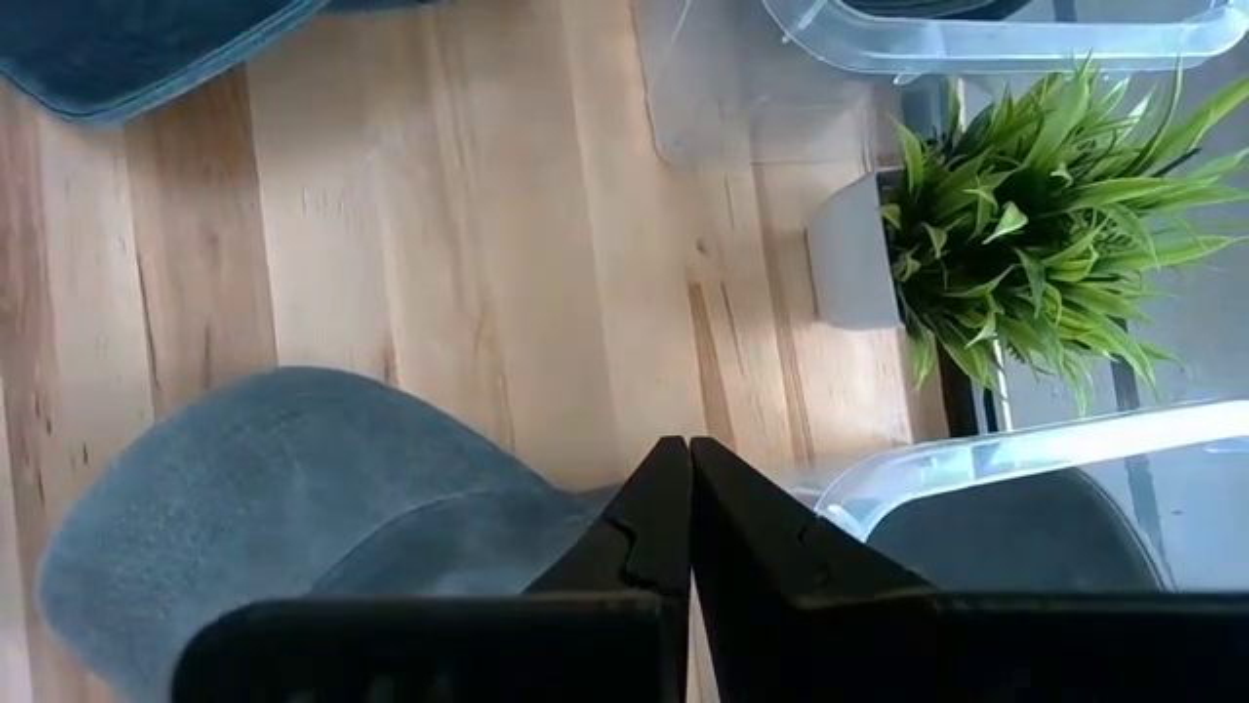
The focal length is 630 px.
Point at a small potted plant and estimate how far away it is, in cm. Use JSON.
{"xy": [1021, 225], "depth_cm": 19.9}
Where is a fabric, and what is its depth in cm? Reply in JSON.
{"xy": [309, 487], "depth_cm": 21.5}
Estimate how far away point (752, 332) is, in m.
0.311
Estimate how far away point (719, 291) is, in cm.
30.8
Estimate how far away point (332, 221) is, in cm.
25.9
